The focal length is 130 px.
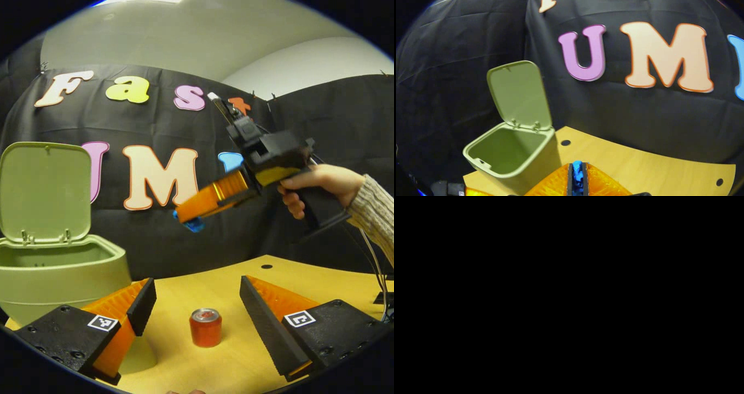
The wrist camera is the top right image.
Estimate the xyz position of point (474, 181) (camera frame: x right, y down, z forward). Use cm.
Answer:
(-46.6, 41.9, 37.8)

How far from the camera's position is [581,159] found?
1.633 ft

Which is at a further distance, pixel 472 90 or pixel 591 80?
pixel 472 90

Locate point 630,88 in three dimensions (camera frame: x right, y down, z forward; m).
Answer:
(0.215, -0.043, 0.447)

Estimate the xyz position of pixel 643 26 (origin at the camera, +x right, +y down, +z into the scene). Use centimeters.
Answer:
(24.2, -28.7, 34.3)

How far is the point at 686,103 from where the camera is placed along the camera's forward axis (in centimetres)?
30.3

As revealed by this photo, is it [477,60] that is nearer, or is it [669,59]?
[669,59]

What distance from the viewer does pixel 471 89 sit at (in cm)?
64.9

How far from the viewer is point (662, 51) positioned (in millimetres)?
326

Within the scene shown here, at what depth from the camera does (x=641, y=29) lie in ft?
1.152

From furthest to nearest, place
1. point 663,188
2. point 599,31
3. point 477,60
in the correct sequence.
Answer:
point 477,60
point 599,31
point 663,188

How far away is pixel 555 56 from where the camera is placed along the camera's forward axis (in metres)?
0.697

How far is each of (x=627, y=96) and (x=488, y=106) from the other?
79.4cm

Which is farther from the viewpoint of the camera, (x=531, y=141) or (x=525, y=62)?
(x=531, y=141)

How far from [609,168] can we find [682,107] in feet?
1.184

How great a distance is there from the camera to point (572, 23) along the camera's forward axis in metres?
0.537

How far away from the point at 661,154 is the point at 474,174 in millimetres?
882

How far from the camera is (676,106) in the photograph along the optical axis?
33.1 cm

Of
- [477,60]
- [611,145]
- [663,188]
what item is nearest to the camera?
[663,188]

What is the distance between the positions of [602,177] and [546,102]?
0.221 meters

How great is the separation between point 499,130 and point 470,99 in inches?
19.90

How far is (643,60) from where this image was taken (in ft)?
1.244

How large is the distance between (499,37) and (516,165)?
33.29 inches
